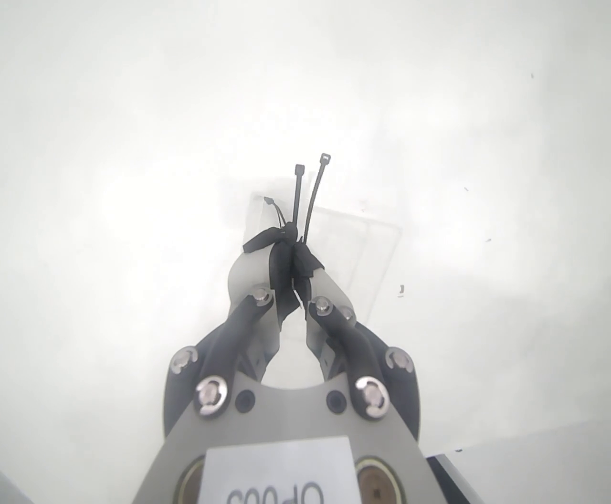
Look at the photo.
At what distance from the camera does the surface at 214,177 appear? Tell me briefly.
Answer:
The surface at 214,177 is at a depth of 6.4 inches.
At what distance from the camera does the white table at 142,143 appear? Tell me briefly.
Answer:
The white table at 142,143 is at a depth of 6.2 inches.
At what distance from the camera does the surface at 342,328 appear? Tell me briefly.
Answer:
The surface at 342,328 is at a depth of 3.3 inches.
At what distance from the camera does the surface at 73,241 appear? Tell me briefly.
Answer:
The surface at 73,241 is at a depth of 7.0 inches.
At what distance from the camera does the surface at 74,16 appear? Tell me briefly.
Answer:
The surface at 74,16 is at a depth of 5.5 inches.
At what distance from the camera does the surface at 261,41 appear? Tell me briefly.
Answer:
The surface at 261,41 is at a depth of 5.6 inches.
